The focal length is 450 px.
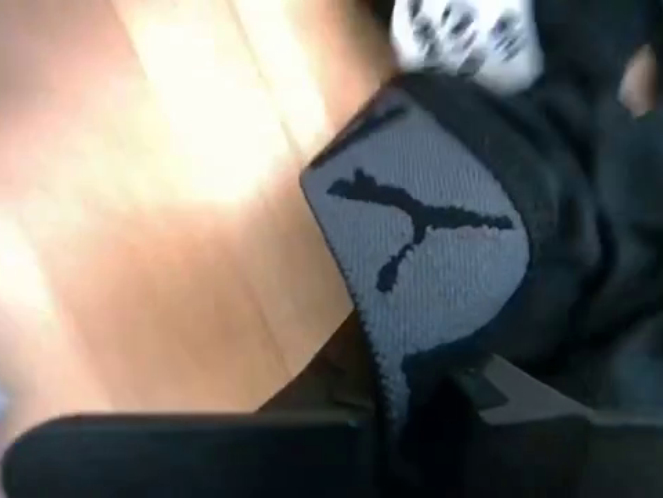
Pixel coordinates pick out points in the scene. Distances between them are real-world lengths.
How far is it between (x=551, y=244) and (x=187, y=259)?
0.347 feet

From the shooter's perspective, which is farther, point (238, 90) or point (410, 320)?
point (238, 90)

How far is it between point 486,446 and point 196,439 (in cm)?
3.8

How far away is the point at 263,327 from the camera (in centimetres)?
14.6

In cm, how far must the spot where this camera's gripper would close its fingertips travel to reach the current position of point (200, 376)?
6.5

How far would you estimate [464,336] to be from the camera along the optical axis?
83 millimetres

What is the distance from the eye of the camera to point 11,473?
1.42 inches

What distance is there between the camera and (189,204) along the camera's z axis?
14.0cm

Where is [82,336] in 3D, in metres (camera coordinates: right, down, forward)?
(-0.071, 0.025, 0.130)

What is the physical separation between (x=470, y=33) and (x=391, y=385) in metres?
0.110

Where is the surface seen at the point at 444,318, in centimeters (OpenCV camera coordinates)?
(2.2, 1.3, 8.6)

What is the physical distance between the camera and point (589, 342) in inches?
5.64

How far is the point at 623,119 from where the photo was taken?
0.509 ft

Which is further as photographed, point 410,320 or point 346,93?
point 346,93

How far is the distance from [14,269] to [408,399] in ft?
0.371

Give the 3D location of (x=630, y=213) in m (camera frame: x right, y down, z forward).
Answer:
(0.101, -0.012, 0.148)

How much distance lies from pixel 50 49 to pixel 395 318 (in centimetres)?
12.4

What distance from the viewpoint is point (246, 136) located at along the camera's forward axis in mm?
145

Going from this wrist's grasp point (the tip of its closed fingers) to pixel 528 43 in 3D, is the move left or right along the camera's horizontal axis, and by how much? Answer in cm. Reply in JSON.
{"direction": "right", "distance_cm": 4.9}

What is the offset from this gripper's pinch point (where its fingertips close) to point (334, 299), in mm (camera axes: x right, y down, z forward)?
(-12, -2, 44)

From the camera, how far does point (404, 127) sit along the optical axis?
97mm

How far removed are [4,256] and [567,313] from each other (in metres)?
0.162

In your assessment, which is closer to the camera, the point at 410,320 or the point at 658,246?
the point at 410,320

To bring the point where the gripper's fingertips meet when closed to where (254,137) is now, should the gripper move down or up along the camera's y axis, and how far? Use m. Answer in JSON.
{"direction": "up", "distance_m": 0.055}

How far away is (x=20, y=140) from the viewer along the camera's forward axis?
12.7 cm
